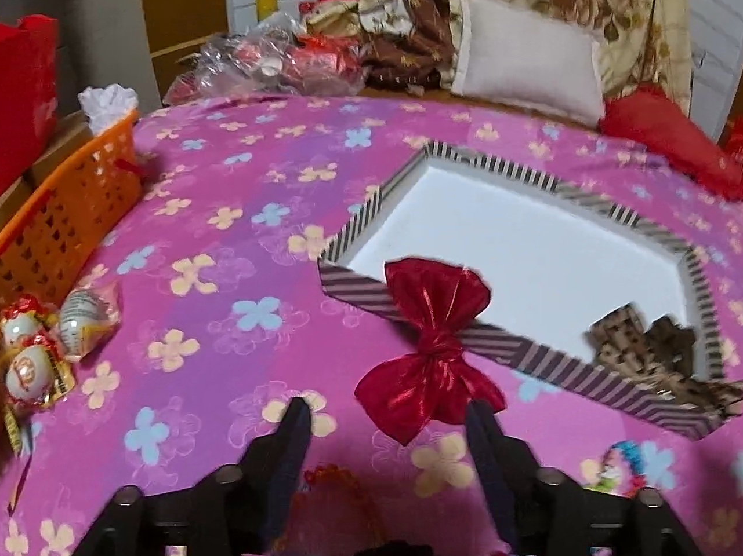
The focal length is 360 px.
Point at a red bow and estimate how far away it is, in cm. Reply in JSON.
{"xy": [406, 392], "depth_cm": 19.2}
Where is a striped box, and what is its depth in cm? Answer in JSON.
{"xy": [586, 379], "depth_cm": 20.3}
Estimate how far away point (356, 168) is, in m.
0.39
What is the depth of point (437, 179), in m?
0.37
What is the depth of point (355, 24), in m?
0.67
